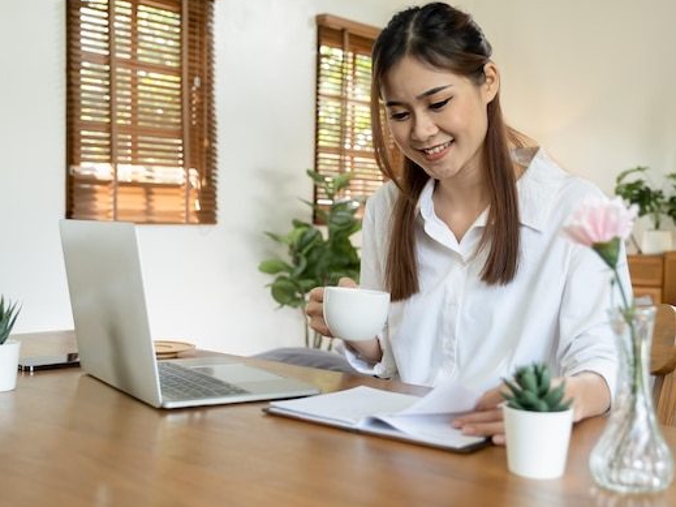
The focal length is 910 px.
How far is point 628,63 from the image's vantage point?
5683mm

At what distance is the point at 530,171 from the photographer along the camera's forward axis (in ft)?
5.21

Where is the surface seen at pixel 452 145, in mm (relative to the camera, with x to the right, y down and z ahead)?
(194, -183, 1551)

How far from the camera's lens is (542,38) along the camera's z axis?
6.07 metres

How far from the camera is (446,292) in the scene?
1586 mm

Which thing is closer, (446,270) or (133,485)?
(133,485)

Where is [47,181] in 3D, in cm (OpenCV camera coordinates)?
(-123, -30, 384)

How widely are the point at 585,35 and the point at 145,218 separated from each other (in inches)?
127

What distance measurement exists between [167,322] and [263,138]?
1.12 m

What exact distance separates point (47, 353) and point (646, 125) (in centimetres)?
468

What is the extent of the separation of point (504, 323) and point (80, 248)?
699mm

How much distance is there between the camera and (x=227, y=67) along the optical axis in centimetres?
460

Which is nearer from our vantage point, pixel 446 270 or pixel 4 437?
pixel 4 437

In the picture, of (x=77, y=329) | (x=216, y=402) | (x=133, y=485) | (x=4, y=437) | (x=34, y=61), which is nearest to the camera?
(x=133, y=485)

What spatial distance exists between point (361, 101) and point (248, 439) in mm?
4588

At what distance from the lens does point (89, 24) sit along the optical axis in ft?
13.0

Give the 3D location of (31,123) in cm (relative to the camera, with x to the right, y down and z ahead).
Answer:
(-127, -54, 377)

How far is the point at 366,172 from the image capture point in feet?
18.4

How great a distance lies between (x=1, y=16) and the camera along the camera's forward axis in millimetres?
3643

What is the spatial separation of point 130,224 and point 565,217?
29.9 inches

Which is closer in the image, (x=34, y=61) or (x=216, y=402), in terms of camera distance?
(x=216, y=402)

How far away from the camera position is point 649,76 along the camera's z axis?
5.59 m

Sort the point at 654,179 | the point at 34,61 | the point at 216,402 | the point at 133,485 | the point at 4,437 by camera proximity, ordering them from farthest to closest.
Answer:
the point at 654,179
the point at 34,61
the point at 216,402
the point at 4,437
the point at 133,485
